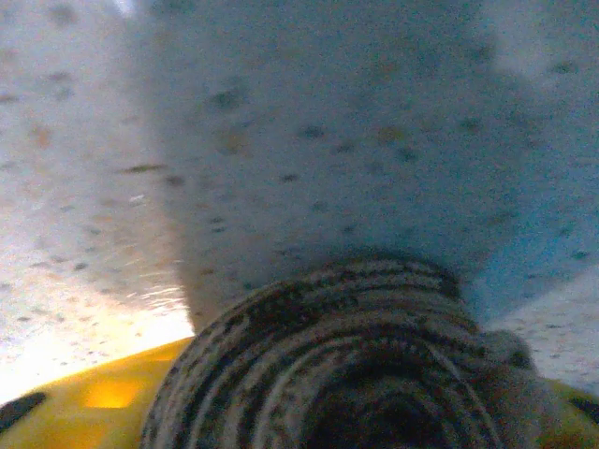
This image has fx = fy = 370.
1. Quick one: pixel (168, 329) or the rolled checkered sock located at (345, 354), which is farther out from the camera?
(1) pixel (168, 329)
(2) the rolled checkered sock located at (345, 354)
1
2. Of the two, pixel (460, 396) and pixel (2, 331), which one is farther back?
(1) pixel (460, 396)
(2) pixel (2, 331)
2
3. Please report the distance between the lens and pixel (309, 111).
(1) 4 cm
(2) 9 cm
(3) 18 cm
(4) 37 cm
1
4. In this picture, how far from the camera is pixel (187, 266)?
(1) 7 cm
(2) 10 cm
(3) 4 cm
1
5. Measure the rolled checkered sock located at (345, 354) to pixel (168, 329), straight line.
(1) 23 cm
(2) 5 cm
(3) 11 cm
(4) 51 cm
2
6. please estimate depth for pixel (353, 75)
(1) 4 cm
(2) 2 cm
1
